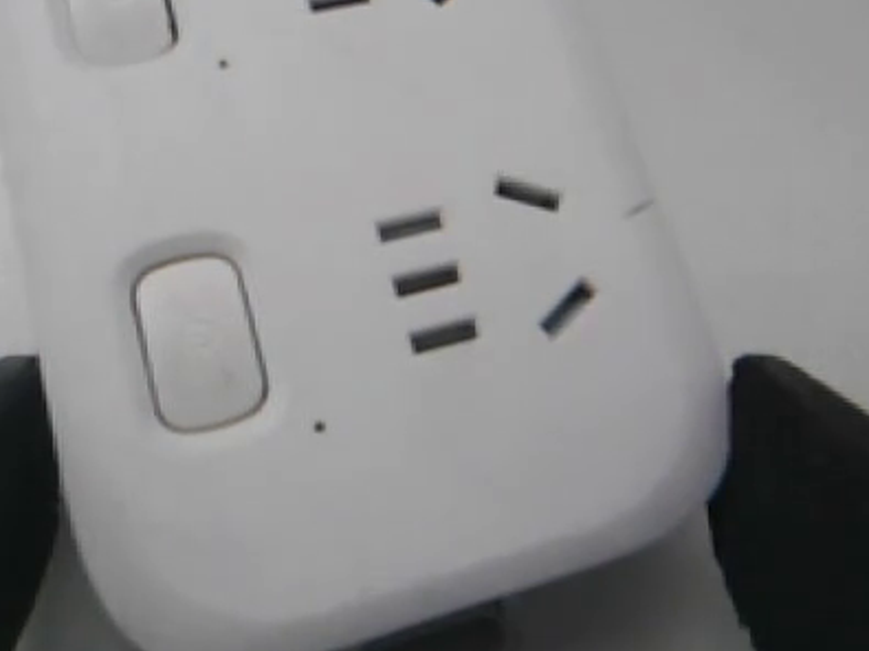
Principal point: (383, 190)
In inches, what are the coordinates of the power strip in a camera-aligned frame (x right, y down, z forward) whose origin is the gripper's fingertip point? (-0.2, -1.5, -0.5)
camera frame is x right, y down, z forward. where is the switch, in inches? (-0.7, 0.5, 3.9)
